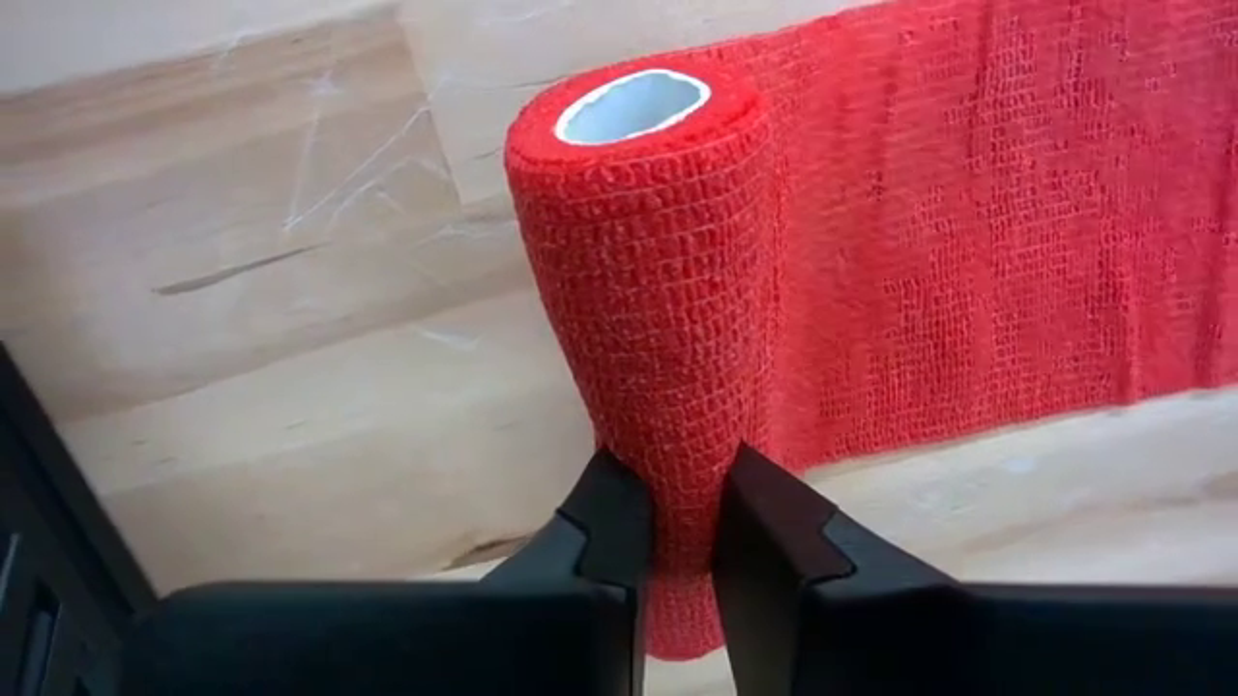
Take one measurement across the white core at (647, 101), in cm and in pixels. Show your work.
Real size ≈ 2.0 cm
Edges: (555, 127), (706, 85)
Size in pixels = sqrt((706 - 555)^2 + (127 - 85)^2) = 157 px
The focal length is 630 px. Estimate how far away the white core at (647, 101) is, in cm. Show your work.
Depth = focal length * real size / size in pixels = 630 * 2.0 / 157 = 8.0 cm
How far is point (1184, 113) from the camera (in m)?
0.13
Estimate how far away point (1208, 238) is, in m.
0.14
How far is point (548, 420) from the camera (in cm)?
15.7
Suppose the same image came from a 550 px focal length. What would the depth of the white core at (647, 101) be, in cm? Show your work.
Depth = focal length * real size / size in pixels = 550 * 2.0 / 157 = 7.0 cm
